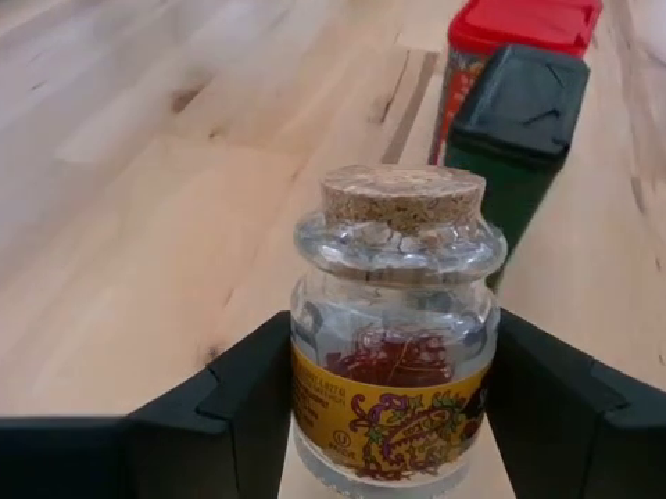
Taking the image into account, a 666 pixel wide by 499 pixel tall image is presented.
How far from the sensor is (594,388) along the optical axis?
0.07 metres

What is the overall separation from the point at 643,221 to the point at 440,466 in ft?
0.67

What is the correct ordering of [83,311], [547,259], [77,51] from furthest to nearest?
1. [77,51]
2. [547,259]
3. [83,311]

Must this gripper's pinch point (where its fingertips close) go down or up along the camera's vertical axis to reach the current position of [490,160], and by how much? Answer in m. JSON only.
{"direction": "up", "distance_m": 0.044}

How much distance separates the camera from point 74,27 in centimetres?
34.6

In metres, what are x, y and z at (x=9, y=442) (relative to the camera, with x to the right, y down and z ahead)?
(-0.025, 0.015, 0.035)

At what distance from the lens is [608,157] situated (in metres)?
0.26

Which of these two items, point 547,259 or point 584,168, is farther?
point 584,168

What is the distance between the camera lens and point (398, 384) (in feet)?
0.24

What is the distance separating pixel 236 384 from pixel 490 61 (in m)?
0.13

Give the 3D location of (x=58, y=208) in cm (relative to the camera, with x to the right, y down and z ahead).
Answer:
(-13.1, -2.0, 21.6)

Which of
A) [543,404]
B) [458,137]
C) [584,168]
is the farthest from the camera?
[584,168]

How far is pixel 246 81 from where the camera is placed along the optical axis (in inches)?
11.79

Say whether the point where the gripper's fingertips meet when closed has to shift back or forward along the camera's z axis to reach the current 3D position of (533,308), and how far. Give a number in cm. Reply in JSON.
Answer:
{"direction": "forward", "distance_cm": 7.6}

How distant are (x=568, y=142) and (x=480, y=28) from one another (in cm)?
6.8

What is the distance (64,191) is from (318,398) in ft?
0.66

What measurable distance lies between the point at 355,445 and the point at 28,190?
22.0 cm

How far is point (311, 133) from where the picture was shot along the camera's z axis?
0.860ft

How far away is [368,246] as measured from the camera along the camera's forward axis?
2.88 inches

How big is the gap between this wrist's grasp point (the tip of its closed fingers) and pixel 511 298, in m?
0.10

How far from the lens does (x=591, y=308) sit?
18.6 centimetres

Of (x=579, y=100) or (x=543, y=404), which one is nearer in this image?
(x=543, y=404)

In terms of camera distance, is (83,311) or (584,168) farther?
(584,168)

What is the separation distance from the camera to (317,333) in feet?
0.25

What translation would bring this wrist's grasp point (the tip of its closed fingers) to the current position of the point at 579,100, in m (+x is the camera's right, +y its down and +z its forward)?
(0.061, -0.064, 0.022)

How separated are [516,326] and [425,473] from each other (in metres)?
0.03

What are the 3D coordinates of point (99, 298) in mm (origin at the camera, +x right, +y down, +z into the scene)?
(-94, 20, 182)
